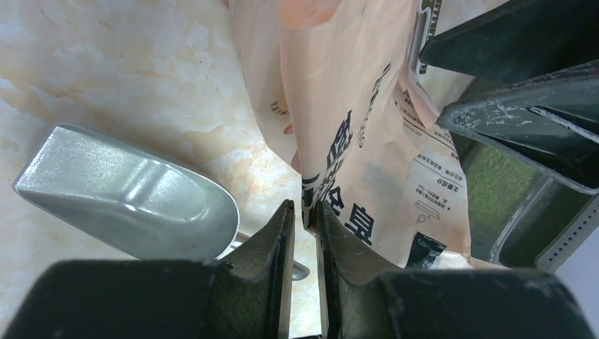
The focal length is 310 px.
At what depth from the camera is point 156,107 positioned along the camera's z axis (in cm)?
22.0

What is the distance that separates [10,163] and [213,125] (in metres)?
0.131

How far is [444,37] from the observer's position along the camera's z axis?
16.7cm

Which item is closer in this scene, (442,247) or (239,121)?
(442,247)

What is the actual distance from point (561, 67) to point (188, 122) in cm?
24.4

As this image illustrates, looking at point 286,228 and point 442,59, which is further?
point 442,59

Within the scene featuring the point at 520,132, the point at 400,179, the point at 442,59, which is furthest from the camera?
the point at 400,179

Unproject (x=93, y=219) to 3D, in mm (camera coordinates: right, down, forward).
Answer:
(-142, 35, 212)

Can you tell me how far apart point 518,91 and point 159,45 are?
20.8 cm

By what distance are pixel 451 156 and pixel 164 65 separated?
21.3 centimetres

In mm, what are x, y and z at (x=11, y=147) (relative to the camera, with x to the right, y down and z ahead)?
(-184, -14, 197)

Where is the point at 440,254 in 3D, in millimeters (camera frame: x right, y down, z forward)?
(82, 49, 176)

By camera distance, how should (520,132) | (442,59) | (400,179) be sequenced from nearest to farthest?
(520,132) → (442,59) → (400,179)

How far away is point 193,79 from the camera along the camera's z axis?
22.2 cm

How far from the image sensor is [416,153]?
0.717ft

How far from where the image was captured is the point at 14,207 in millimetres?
212

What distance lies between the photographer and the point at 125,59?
0.660 feet

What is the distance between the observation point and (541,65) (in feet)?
0.567

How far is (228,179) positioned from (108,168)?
0.295 feet

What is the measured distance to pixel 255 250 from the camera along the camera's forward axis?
87mm

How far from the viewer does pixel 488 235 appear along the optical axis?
476mm

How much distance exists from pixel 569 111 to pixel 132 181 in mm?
262

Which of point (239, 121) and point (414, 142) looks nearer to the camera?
point (414, 142)
